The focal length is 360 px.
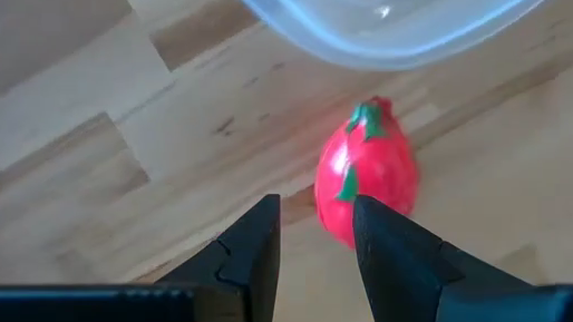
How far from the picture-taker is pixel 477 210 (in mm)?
209

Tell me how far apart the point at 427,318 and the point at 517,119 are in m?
0.175

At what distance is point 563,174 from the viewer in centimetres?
20.4

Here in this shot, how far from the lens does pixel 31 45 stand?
0.578 ft

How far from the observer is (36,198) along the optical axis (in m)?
0.196

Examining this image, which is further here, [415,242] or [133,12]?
[133,12]

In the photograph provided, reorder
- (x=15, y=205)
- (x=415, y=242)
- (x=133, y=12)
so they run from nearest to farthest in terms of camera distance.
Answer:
1. (x=415, y=242)
2. (x=133, y=12)
3. (x=15, y=205)

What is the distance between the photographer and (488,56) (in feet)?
0.614

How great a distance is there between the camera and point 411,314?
0.227ft

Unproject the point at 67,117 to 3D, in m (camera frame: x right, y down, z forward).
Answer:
(-0.113, -0.023, 0.186)

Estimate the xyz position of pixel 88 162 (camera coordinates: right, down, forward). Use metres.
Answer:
(-0.105, 0.001, 0.192)

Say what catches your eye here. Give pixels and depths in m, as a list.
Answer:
- red toy strawberry (367, 178): 0.152 m

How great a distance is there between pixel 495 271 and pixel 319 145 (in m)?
0.137

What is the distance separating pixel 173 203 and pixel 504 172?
0.188 metres

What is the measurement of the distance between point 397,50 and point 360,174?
0.250ft

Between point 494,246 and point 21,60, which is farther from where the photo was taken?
point 494,246

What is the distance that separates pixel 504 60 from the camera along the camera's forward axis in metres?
0.188

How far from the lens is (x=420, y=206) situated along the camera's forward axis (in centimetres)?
20.7
